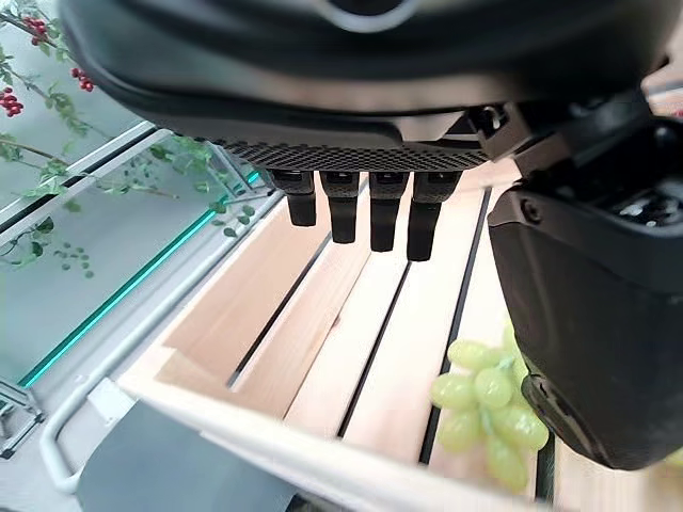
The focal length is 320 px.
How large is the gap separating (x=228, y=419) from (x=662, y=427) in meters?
0.138

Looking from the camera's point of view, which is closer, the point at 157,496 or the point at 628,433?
the point at 628,433

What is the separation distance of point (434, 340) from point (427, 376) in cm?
3.0

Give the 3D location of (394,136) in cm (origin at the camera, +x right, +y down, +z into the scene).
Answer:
(0.7, -2.5, 6.2)

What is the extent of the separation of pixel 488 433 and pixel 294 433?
0.123 meters

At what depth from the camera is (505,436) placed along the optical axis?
7.15 inches

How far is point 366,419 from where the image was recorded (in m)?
0.242

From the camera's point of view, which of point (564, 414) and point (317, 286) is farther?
point (317, 286)

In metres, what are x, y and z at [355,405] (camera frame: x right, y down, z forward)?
(-0.002, 0.108, 0.254)

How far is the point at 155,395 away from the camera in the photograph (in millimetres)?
173

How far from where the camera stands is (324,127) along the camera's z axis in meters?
0.060

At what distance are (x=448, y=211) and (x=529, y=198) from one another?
1.010 ft

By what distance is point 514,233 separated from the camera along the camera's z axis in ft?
0.235

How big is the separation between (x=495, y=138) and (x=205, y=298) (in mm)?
230

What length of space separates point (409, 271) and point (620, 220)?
0.275 metres

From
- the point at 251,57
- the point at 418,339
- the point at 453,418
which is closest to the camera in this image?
the point at 251,57

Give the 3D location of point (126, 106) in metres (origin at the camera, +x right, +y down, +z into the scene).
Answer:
(-0.039, -0.027, 0.055)

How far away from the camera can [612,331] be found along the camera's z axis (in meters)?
0.062

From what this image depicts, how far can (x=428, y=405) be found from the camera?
0.227 meters

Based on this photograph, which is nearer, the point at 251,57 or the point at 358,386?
the point at 251,57

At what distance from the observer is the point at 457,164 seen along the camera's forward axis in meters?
0.087

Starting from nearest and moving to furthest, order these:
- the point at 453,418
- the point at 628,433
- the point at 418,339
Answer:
the point at 628,433 → the point at 453,418 → the point at 418,339

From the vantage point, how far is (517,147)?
0.201 feet
